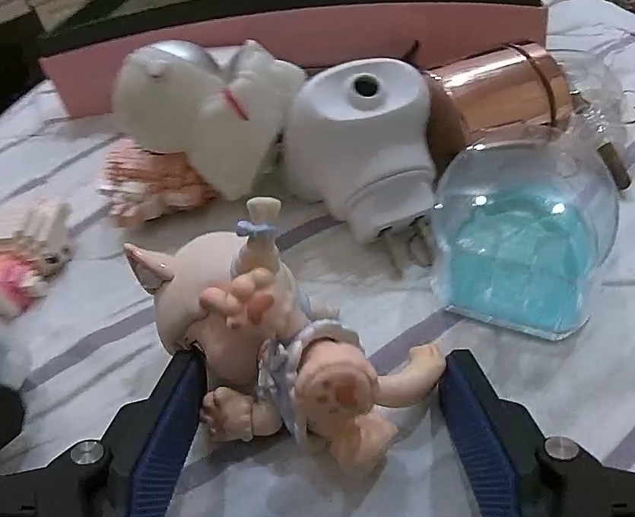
Is the point at x=467, y=279 out past 250 millimetres from the camera?
no
Which of the point at x=488, y=242 and the point at x=525, y=49 is the camera farther from?
the point at x=525, y=49
Is the point at x=182, y=182 nearer to the camera than the point at x=263, y=396, or the other way round?
the point at x=263, y=396
For this image, determine the depth of the point at x=367, y=148. Use millimeters.
139 millimetres
Tell me the distance between the camera and the point at x=343, y=263. Use millimeters.
155 millimetres
what is distance between the point at x=263, y=396 and the point at x=467, y=279
Use millimeters.
63 millimetres
